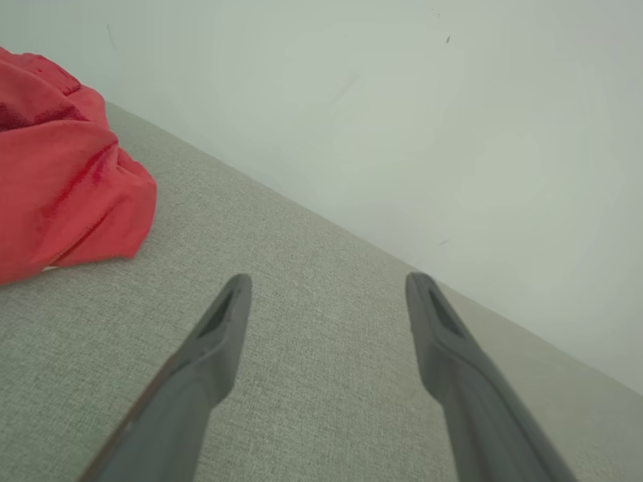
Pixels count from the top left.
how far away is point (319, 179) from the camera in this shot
About 24.7 in.

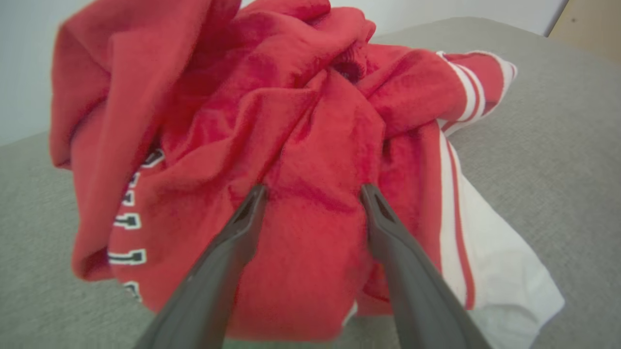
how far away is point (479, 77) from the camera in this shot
About 4.9 in.

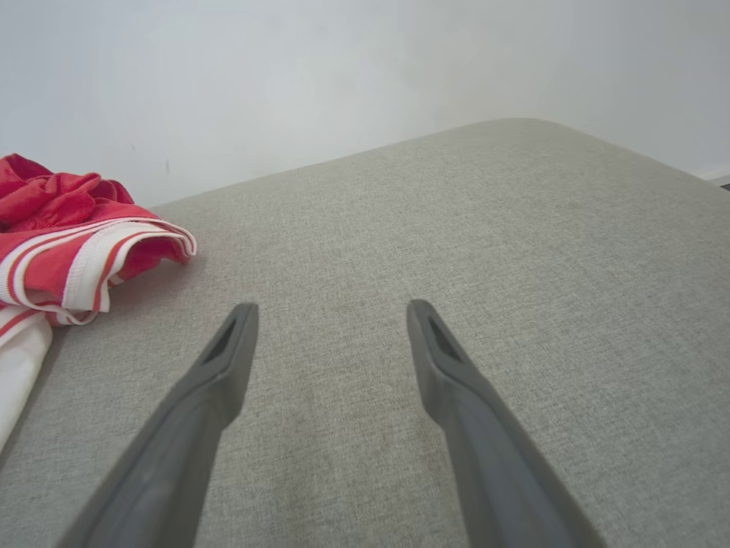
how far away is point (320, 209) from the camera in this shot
About 12.0 in.

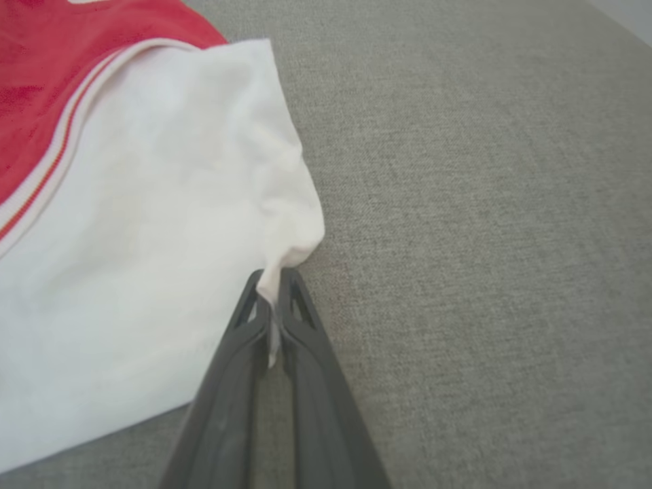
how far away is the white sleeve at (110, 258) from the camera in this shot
About 3.9 in.

